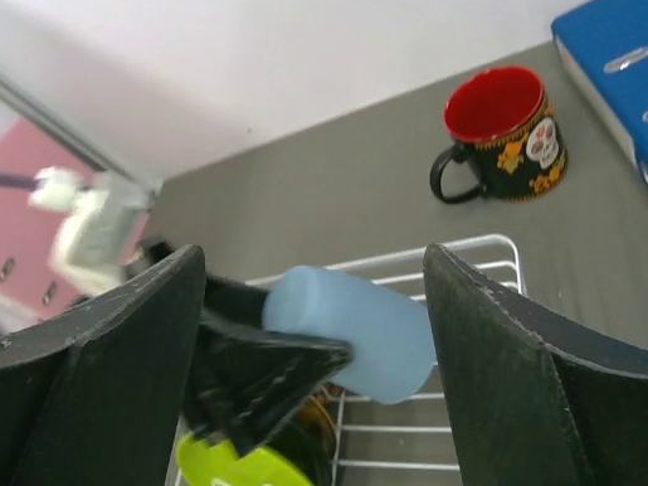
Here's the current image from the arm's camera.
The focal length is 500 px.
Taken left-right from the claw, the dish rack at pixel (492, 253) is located 18.3 cm to the right.
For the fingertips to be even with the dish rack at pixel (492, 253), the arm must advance 20.5 cm.
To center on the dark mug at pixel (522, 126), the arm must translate right.
